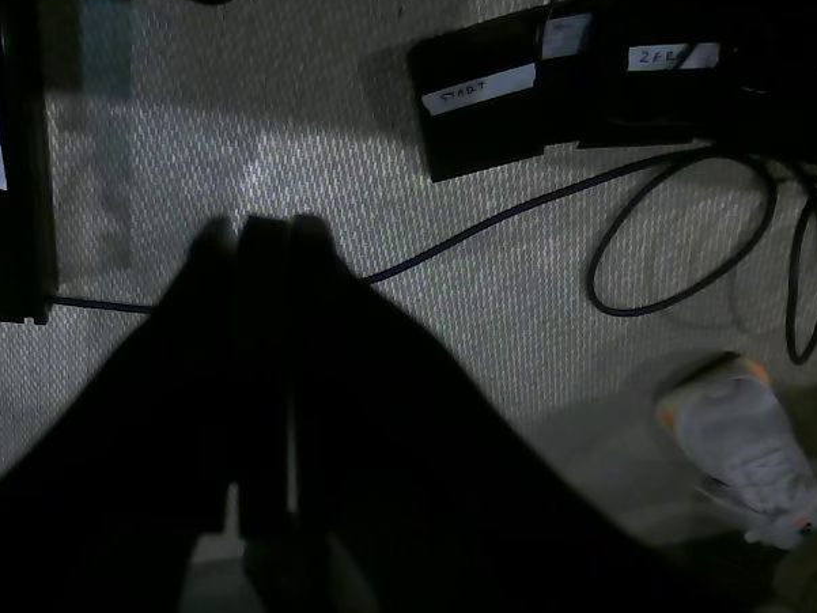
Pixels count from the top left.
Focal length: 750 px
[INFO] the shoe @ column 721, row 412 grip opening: 11.4 cm.
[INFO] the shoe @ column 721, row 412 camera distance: 75.7 cm.
